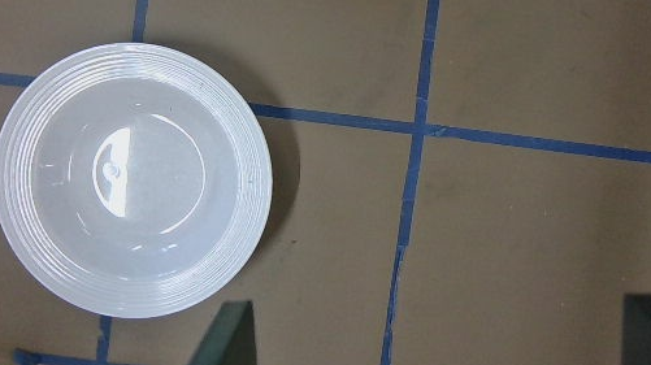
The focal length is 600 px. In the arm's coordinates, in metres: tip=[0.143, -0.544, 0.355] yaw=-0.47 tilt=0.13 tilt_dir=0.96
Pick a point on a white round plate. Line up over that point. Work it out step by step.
White round plate: pixel (131, 177)
Spot straight below the gripper: (398, 170)
Offset right in the picture ≈ -0.224 m
Offset up in the picture ≈ 0.001 m
Picture right, in the arm's axes = (cos(yaw), sin(yaw)) = (cos(-0.47), sin(-0.47)) = (0.892, -0.453)
Picture up, in the arm's axes = (-sin(yaw), cos(yaw)) = (0.453, 0.892)
Move = offset right × picture right + offset up × picture up = -0.224 × (0.892, -0.453) + 0.001 × (0.453, 0.892) = (-0.199, 0.102) m
New position = tip + move = (0.143, -0.544) + (-0.199, 0.102) = (-0.056, -0.442) m
Distance to move = √((-0.199)² + 0.102²) = 0.224 m
Lined up to begin with (within 0.02 m)? 0.224 ≥ 0.02, so no
